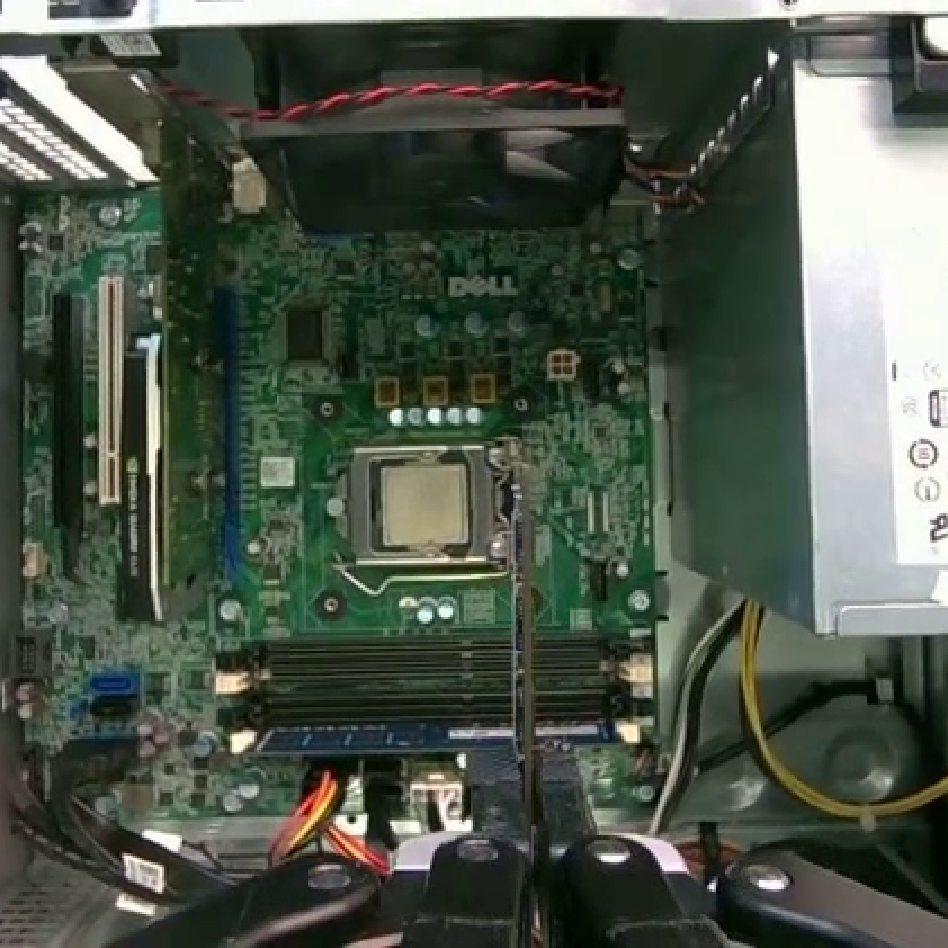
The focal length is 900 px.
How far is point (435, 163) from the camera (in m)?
0.239
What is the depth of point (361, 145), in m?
0.219
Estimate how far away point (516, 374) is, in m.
0.347
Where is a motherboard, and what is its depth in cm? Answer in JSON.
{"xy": [282, 419], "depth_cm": 34.6}
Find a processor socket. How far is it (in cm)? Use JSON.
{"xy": [422, 498], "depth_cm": 34.0}
